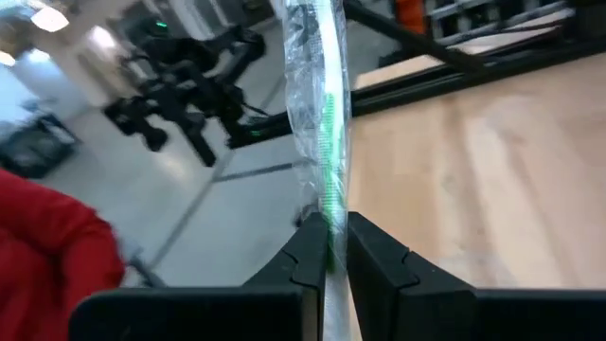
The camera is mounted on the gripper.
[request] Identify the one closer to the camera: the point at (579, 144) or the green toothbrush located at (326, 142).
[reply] The green toothbrush located at (326, 142), by the look of it.
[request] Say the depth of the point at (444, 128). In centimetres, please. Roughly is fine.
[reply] 42 cm, roughly.
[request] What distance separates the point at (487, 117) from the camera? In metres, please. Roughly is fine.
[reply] 0.40 m, roughly.
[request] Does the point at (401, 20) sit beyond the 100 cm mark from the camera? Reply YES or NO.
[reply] YES
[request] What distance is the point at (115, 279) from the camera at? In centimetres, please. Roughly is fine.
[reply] Approximately 61 cm.
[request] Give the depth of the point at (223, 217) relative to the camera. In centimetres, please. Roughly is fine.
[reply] Its depth is about 197 cm.
